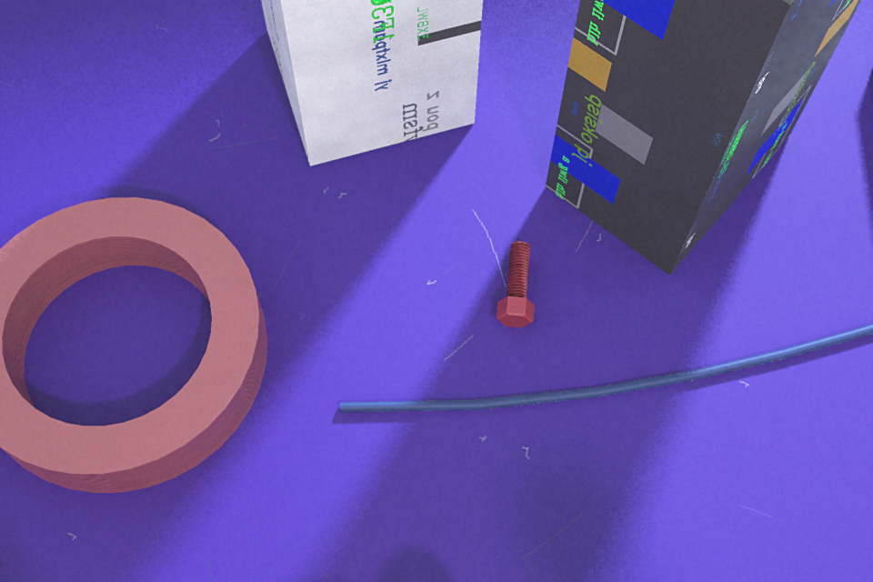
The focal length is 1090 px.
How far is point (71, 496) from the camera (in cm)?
39.6
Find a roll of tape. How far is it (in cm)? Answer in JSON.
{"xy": [182, 418], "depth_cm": 38.4}
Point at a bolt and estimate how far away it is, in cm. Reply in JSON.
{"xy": [516, 297], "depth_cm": 41.8}
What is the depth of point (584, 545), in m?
0.390
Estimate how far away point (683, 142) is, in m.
0.367
